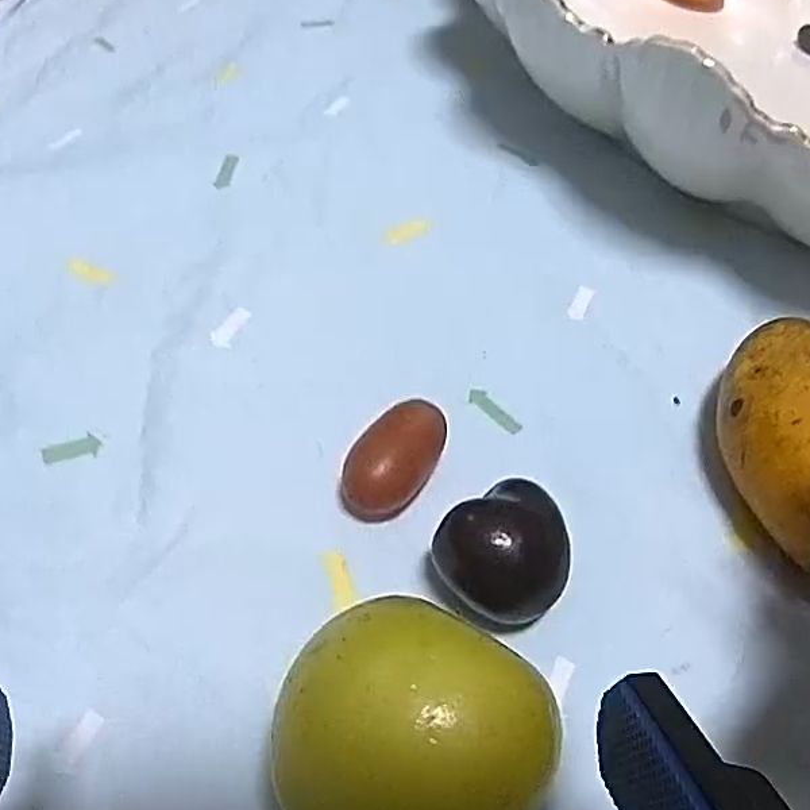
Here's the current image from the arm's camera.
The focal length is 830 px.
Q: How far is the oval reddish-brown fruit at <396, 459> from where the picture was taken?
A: Around 6.9 inches.
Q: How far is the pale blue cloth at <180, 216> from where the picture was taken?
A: Around 9.6 inches.
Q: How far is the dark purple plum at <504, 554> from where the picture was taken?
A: Around 6.1 inches.
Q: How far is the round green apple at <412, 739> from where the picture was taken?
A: Around 4.4 inches.
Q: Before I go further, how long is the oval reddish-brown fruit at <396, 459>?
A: Around 1.2 inches.
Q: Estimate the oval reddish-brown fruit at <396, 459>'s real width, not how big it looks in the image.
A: Around 0.7 inches.
